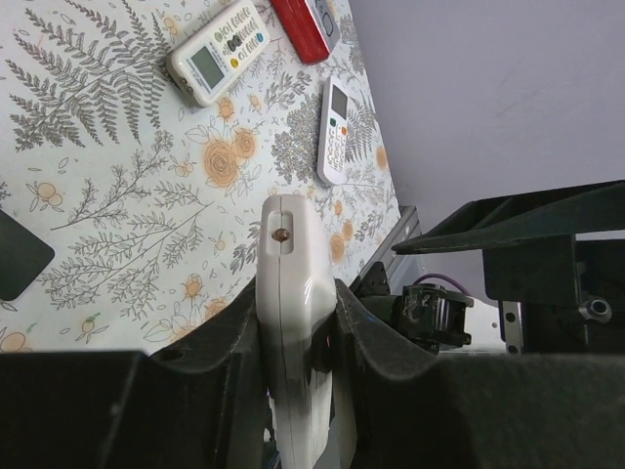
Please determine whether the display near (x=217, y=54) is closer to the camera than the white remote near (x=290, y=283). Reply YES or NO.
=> NO
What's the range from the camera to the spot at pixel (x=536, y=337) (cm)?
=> 22.3 cm
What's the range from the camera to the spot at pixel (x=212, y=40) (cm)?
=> 32.9 cm
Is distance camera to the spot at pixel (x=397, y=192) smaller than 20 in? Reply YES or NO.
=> NO
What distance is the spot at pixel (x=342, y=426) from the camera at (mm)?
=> 90 mm
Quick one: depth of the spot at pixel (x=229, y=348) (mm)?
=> 79 mm
